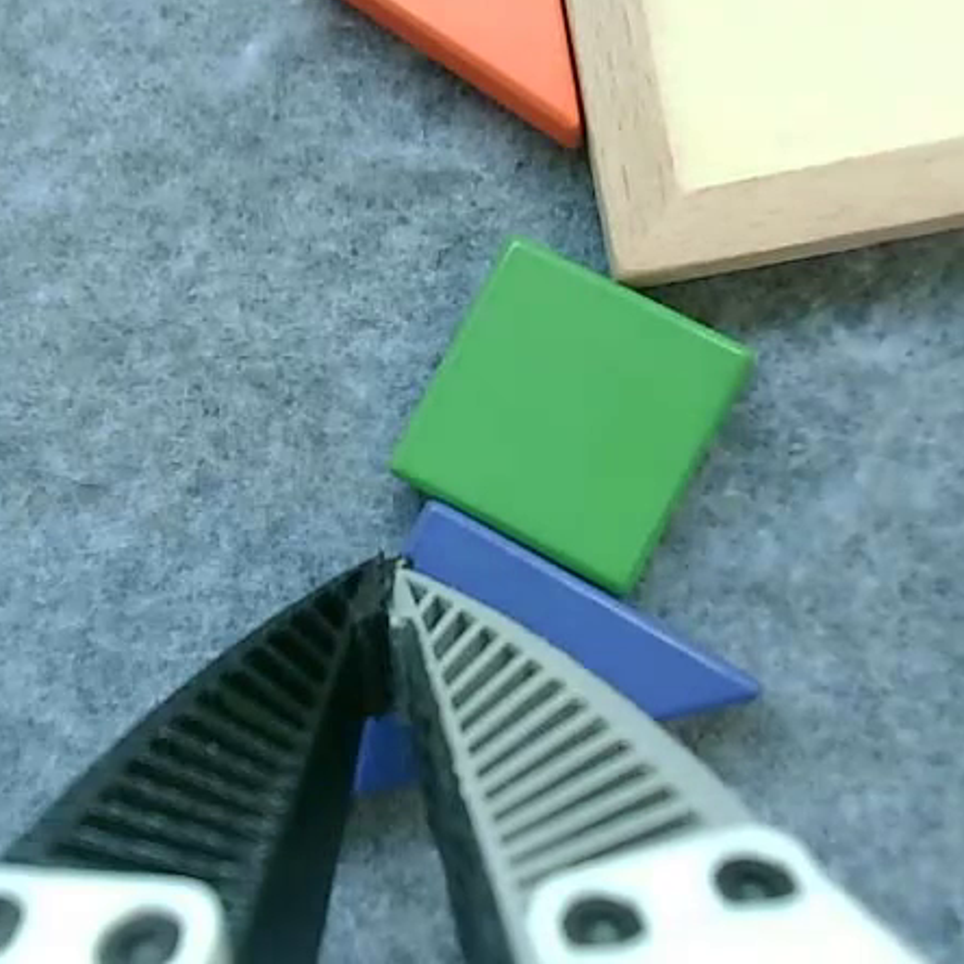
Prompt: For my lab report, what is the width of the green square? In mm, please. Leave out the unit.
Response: 35

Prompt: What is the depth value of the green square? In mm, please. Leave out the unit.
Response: 125

